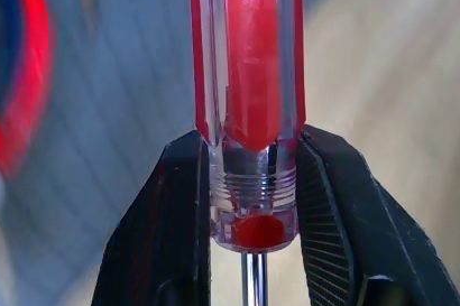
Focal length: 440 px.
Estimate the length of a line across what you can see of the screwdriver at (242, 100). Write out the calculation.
True size ≈ 2.3 cm
Opposite edges: (196, 102), (303, 99)
Apparent size = √((303 - 196)² + (102 - 99)²) = 107 px
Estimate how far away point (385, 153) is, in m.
0.386
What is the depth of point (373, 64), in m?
0.457
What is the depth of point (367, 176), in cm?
7.6
